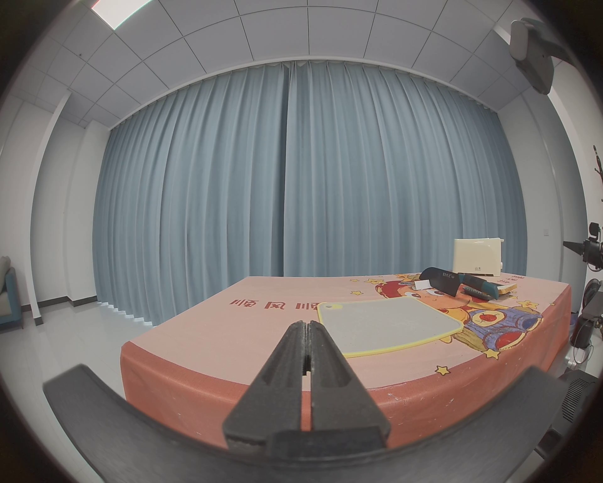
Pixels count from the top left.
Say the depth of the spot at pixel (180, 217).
I'd say 1.228 meters.
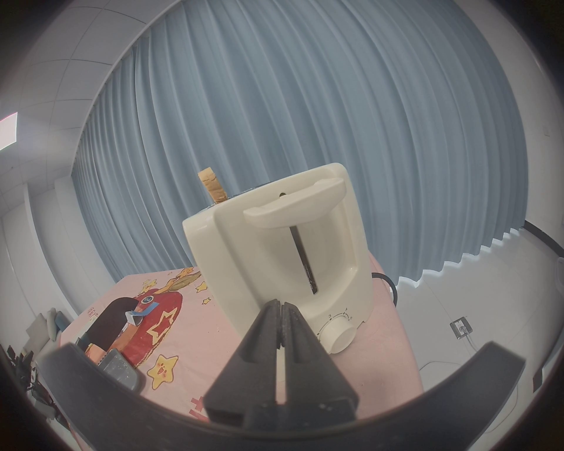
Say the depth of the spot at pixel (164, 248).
I'd say 1.116 meters.
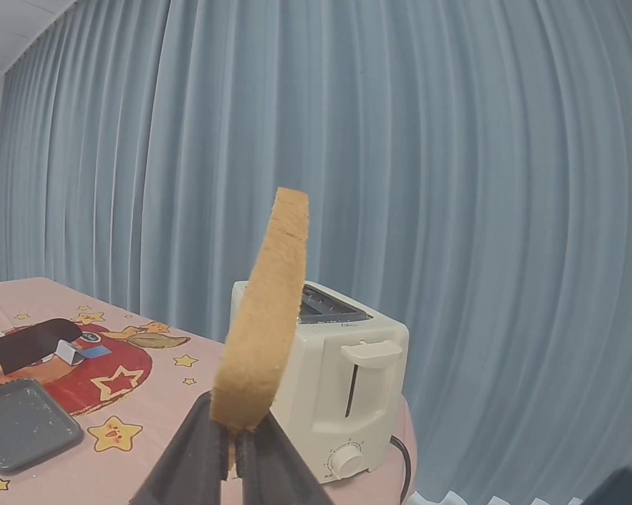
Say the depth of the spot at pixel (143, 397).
I'd say 0.306 meters.
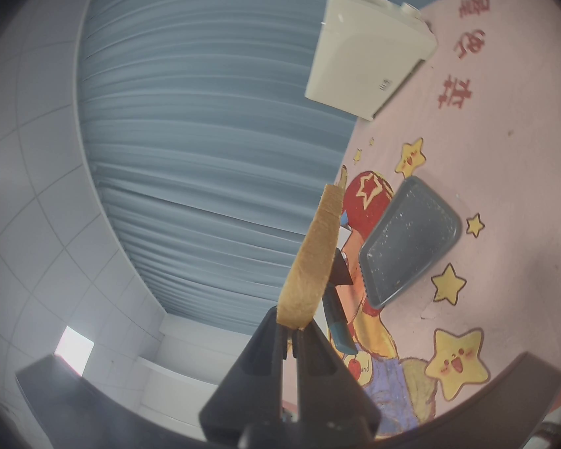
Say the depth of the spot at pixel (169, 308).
I'd say 2.973 meters.
